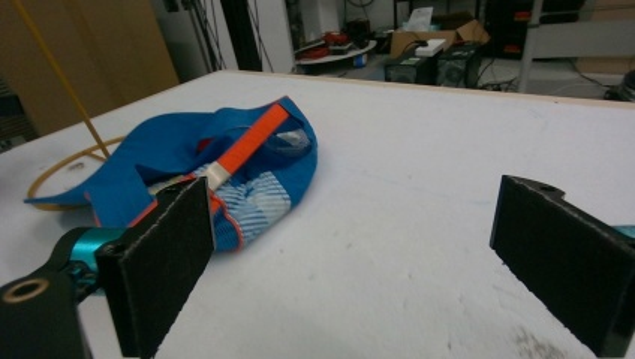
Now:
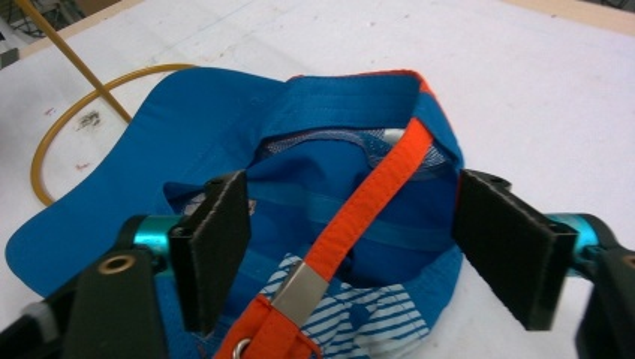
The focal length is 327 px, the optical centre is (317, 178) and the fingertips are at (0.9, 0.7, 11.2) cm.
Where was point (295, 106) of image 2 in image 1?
[220, 122]
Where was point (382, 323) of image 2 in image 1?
[260, 189]
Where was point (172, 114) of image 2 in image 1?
[141, 142]
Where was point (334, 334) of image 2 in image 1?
[234, 200]
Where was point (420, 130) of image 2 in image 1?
[280, 109]
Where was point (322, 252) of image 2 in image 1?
[226, 159]
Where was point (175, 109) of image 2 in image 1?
[143, 139]
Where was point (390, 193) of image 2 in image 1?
[265, 135]
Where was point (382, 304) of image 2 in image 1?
[260, 181]
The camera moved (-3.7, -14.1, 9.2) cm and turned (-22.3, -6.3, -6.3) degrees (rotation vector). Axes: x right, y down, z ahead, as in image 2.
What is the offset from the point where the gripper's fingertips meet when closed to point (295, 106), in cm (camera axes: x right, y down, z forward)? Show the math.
Same point in image 1: (220, 122)
Lens distortion: small
Without the rotation = (220, 122) rotated by (22.3, 6.3, 6.3) degrees = (261, -33)
Shift in y = -33 - 106 = -139 px
Pixels from centre = -33 - 178 = -211 px
Depth = (focal length · move down - pixels from centre · move ahead) / shift = (327 · (-14.1) - (-211) · 9.2) / (-139) = (-4610.7 - (-1941.2)) / (-139) = -2669.5 / (-139) = 19.2 cm
Right of the camera = (x - centre x) · depth / focal length = (295 - 317) · 19.2 / 327 = -1.3 cm
Down from the camera = (y - centre y) · depth / focal length = (106 - 178) · 19.2 / 327 = -4.2 cm
Offset = (right, down, depth) - fingertips = (-1.3, -4.2, 19.2) - (0.9, 0.7, 11.2) = (-2.2, -4.9, 8.0) cm
Between the fingers? no
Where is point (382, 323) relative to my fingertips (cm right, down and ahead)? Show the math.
Same point in image 1: (260, 189)
Lens distortion: small
Without the rotation = (260, 189) rotated by (22.3, 6.3, 6.3) degrees = (301, 53)
Shift in y = 53 - 323 = -270 px
Pixels from centre = 53 - 178 = -125 px
Depth = (focal length · move down - pixels from centre · move ahead) / shift = (327 · (-14.1) - (-125) · 9.2) / (-270) = (-4610.7 - (-1150)) / (-270) = -3460.7 / (-270) = 12.8 cm
Right of the camera = (x - centre x) · depth / focal length = (382 - 317) · 12.8 / 327 = 2.5 cm
Down from the camera = (y - centre y) · depth / focal length = (323 - 178) · 12.8 / 327 = 5.7 cm
Offset = (right, down, depth) - fingertips = (2.5, 5.7, 12.8) - (0.9, 0.7, 11.2) = (1.6, 5.0, 1.6) cm
Between the fingers? no
